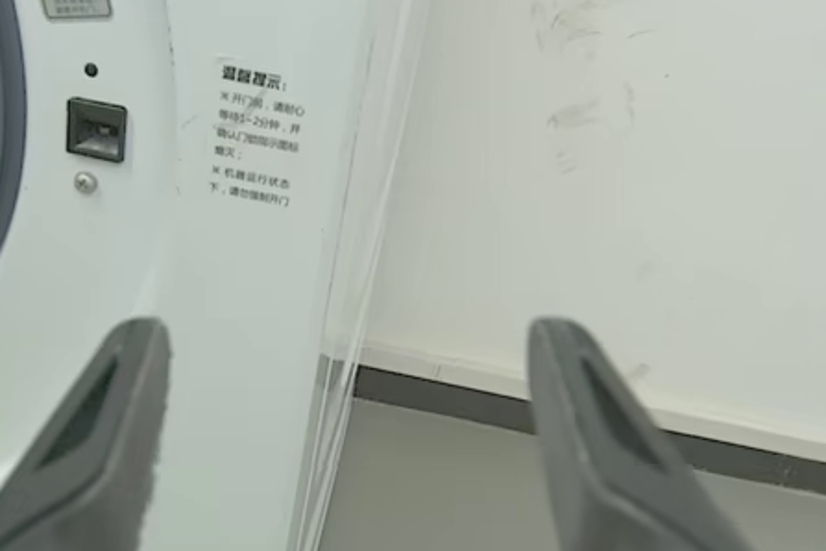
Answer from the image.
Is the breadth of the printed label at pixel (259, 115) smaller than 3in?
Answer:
Yep
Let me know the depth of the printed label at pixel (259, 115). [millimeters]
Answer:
312
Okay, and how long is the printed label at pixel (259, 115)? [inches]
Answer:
1.8
